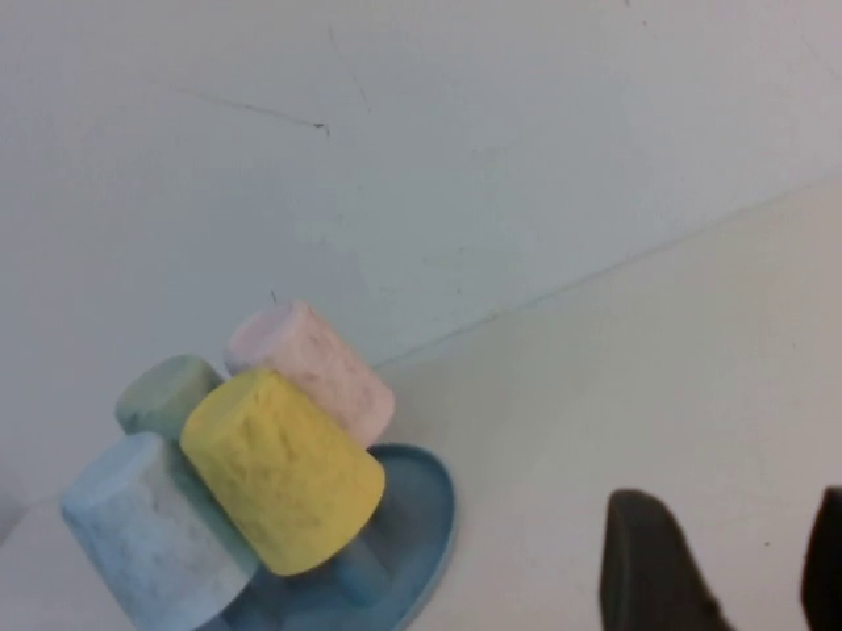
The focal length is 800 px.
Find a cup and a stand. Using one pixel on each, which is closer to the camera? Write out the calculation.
Cup: at (283, 471), depth: about 37.7 cm
Stand: at (433, 505), depth: about 47.0 cm
Depths: 37.7 < 47.0
Closer to the camera: cup
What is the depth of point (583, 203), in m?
0.585
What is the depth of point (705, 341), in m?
0.475
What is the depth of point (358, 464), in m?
0.406
